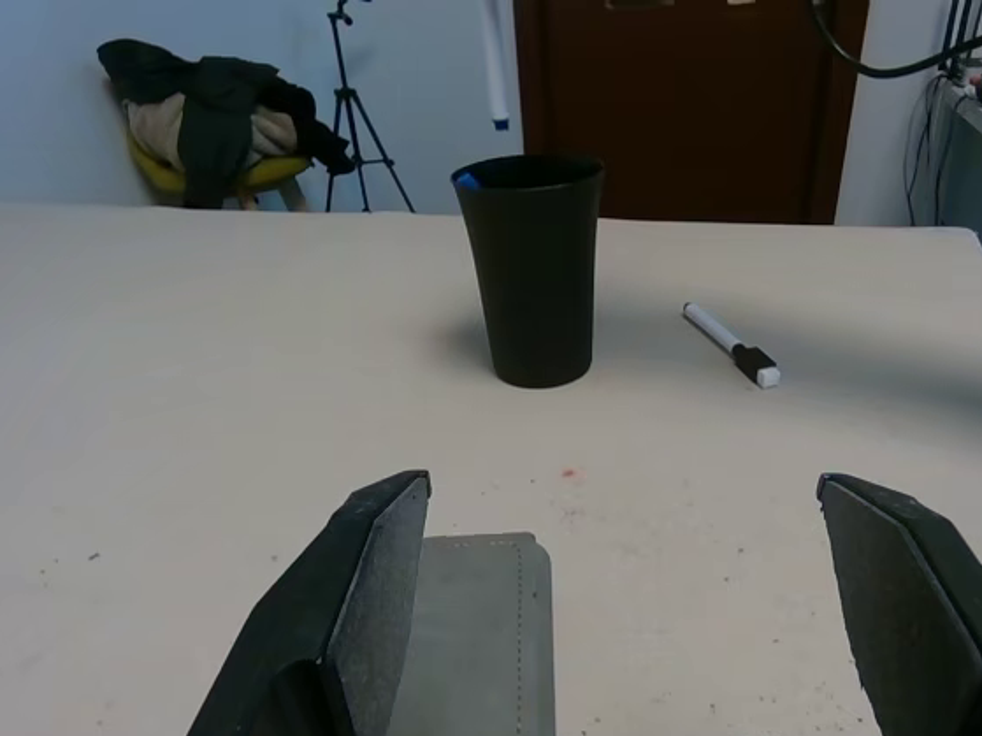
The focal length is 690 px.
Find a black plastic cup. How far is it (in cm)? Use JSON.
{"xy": [529, 206], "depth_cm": 33.0}
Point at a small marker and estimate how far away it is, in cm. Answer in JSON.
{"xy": [756, 364], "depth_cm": 38.8}
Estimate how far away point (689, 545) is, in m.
0.28
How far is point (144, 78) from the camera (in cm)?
141.7
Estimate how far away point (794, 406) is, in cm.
36.6
